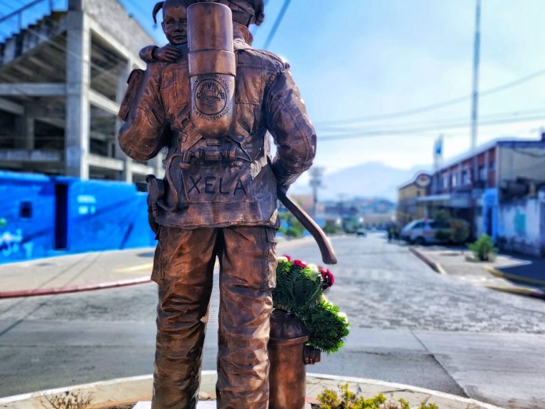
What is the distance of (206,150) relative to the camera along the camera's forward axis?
2.25 meters

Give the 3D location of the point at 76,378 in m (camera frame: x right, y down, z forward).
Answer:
(-1.78, 1.59, 4.23)

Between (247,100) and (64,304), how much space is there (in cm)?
702

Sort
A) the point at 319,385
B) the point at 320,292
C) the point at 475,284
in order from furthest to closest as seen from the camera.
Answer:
the point at 475,284
the point at 319,385
the point at 320,292

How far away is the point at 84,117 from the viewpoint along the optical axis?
17.4 meters

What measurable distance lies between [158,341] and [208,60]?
4.77ft

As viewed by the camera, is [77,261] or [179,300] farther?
[77,261]

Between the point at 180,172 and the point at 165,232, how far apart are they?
1.06 ft

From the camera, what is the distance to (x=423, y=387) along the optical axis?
3932 mm

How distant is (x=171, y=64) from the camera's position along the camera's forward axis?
2.38 m

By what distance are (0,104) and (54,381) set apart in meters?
19.3

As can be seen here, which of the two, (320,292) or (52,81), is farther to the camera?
(52,81)

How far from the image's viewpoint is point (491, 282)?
10.9 meters

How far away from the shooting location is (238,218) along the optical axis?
7.35 ft

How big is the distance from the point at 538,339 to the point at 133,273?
29.0 ft

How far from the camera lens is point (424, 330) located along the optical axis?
20.4 ft

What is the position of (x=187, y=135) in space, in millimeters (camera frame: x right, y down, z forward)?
(-439, -360, 2366)

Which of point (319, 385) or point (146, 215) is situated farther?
point (146, 215)

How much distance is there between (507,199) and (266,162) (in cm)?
2318

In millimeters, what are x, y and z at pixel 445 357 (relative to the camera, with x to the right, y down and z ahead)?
(1916, 1693, 4916)

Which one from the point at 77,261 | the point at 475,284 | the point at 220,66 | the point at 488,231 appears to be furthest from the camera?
the point at 488,231

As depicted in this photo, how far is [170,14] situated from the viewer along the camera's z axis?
2.43m

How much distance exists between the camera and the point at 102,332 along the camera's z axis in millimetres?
5975
